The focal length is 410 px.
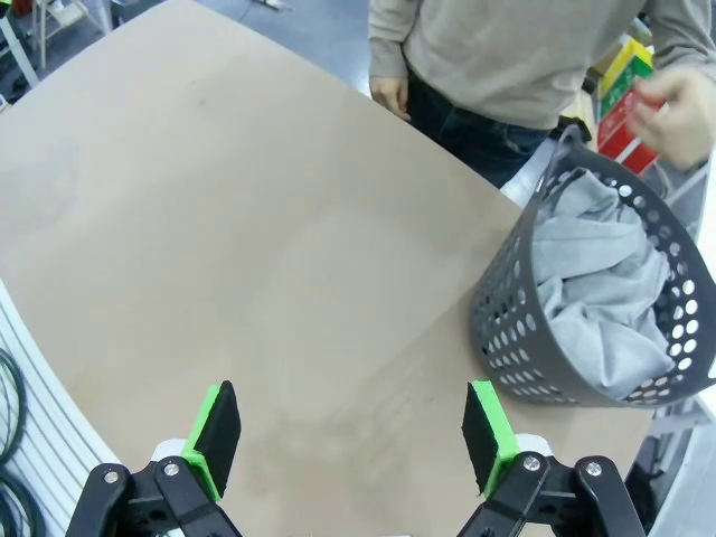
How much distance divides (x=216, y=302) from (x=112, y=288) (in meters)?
0.140

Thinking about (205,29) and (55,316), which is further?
(205,29)

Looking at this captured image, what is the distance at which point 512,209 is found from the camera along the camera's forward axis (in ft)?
1.776

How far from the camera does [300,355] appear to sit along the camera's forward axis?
43.4 centimetres

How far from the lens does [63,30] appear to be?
5.760 feet

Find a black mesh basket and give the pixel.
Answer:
(526, 336)

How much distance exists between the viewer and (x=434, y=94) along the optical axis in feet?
2.138

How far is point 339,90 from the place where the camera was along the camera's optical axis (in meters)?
0.589

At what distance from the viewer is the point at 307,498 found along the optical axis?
0.379m

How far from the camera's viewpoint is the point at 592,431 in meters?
0.434

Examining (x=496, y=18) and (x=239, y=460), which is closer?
(x=239, y=460)

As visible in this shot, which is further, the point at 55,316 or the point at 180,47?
the point at 180,47

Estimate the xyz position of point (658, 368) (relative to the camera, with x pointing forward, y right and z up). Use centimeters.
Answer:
(29.1, 27.2, -8.0)

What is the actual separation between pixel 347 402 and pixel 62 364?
13.70 inches

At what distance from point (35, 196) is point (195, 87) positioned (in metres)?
0.307

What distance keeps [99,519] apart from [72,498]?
588 millimetres

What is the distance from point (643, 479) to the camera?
1.284 metres

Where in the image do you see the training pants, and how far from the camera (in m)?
(610, 293), 0.357 m

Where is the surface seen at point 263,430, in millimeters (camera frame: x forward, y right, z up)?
(400, -100, -157)
